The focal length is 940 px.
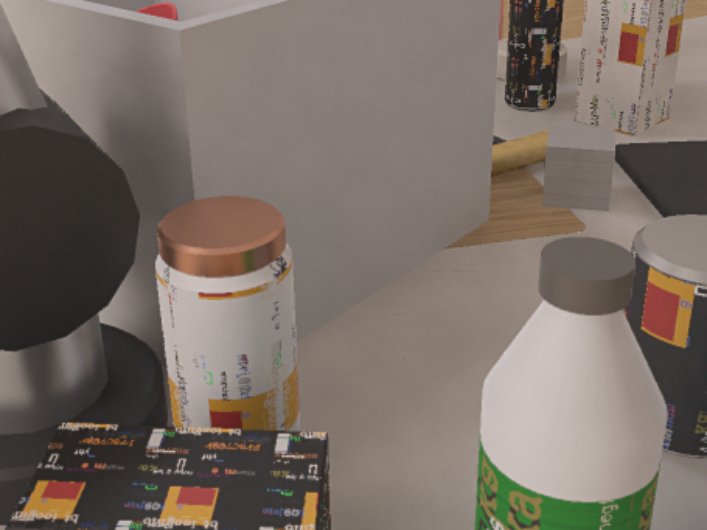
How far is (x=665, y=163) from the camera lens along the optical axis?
82.5 cm

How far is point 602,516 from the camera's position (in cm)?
32.5

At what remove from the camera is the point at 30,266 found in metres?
0.416

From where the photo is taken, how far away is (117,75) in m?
0.500

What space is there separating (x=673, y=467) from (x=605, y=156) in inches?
12.31

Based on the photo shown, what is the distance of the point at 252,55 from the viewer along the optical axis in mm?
496

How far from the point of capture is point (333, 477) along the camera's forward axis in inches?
19.54

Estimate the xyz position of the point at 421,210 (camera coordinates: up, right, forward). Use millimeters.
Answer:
(39, 49, 677)

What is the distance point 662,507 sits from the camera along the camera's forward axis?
478 mm

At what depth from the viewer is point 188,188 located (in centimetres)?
49.6

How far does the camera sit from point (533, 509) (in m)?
0.330

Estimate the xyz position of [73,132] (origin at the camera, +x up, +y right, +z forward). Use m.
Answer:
(0.058, -0.124, 0.405)

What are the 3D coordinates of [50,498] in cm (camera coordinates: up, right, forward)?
(-9.2, -12.0, 37.2)
